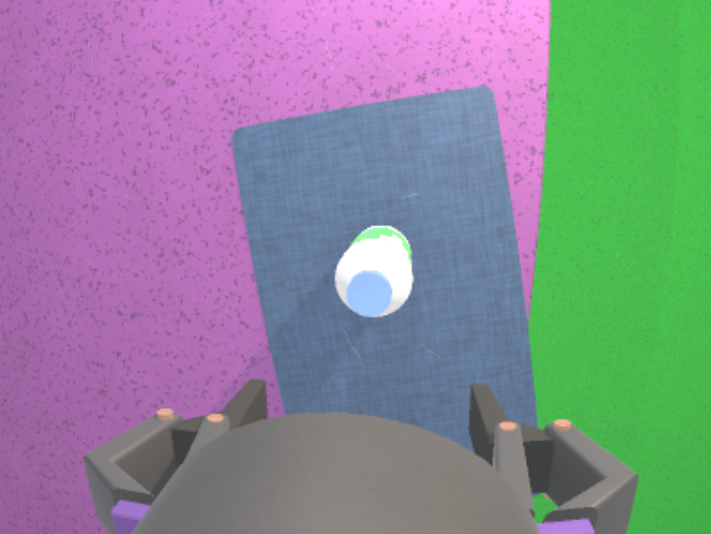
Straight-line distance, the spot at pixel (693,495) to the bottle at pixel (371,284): 1580 mm.
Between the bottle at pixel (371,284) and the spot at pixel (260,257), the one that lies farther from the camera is the spot at pixel (260,257).
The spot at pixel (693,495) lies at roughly 1356 mm from the camera.
